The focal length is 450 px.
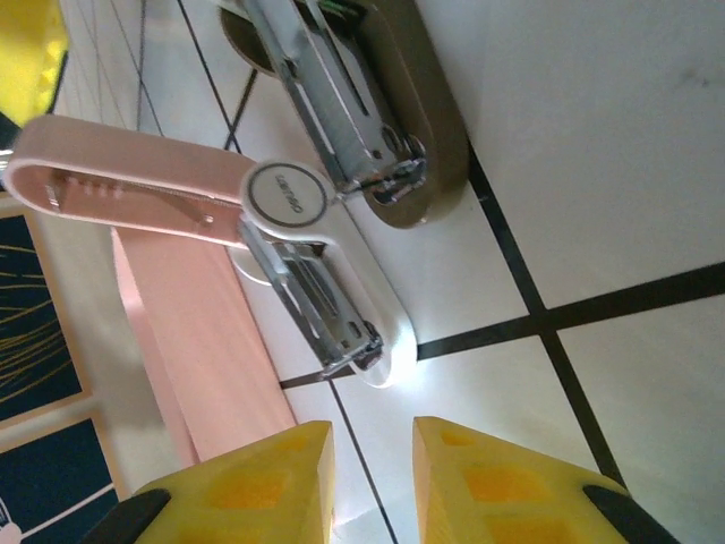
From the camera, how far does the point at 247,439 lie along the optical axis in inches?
7.62

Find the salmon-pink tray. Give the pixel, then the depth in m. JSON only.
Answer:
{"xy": [187, 341], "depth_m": 0.194}

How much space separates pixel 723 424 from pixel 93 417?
812 millimetres

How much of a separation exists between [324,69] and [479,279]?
49mm

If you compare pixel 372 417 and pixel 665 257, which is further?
pixel 372 417

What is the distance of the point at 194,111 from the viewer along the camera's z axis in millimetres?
206

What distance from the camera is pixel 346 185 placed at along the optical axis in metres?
0.088

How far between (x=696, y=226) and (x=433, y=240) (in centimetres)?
4.9

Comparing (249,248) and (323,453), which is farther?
(249,248)

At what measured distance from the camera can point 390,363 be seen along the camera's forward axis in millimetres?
113

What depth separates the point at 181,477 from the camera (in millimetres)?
68

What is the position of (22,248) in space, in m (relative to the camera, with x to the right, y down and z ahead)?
(-0.549, -0.045, 0.715)

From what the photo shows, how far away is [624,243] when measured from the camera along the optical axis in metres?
0.064

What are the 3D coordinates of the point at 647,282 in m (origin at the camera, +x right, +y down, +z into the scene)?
(0.041, 0.001, 0.063)

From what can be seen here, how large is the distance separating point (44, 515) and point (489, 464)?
0.801 m

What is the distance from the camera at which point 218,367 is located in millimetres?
197

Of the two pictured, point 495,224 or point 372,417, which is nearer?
point 495,224

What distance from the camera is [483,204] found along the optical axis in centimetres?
8.3
